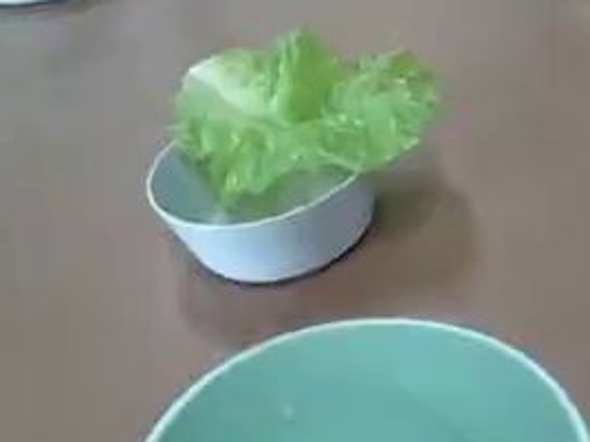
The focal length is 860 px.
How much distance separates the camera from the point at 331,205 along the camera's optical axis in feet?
1.330

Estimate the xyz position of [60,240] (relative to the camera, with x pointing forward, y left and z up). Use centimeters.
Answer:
(52.2, 13.3, -1.3)

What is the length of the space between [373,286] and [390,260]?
0.020 m

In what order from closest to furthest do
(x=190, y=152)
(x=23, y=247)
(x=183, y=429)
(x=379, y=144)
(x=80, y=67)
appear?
(x=183, y=429), (x=379, y=144), (x=190, y=152), (x=23, y=247), (x=80, y=67)

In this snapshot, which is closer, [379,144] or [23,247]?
[379,144]

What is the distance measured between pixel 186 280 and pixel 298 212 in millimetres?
91

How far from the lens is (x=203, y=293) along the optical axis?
1.463 feet

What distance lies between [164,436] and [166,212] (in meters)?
0.296

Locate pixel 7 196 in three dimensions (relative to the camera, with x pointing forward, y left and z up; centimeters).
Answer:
(58.2, 17.9, 1.3)

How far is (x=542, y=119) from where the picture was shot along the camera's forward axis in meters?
0.495

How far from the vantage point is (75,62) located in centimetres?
73.1

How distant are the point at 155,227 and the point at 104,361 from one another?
106 millimetres

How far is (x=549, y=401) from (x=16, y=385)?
1.154 ft

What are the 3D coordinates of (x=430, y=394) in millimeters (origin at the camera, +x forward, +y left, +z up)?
(143, -23, -30)

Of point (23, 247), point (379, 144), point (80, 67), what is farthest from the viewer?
point (80, 67)

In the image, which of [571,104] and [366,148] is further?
[571,104]

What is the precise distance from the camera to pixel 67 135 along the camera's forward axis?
24.82 inches

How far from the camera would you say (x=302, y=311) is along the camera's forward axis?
0.414 meters

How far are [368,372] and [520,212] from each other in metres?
0.303

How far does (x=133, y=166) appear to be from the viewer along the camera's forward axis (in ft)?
1.879

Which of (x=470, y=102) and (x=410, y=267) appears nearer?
(x=410, y=267)

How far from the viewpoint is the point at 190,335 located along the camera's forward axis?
423mm

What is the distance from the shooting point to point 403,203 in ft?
1.522
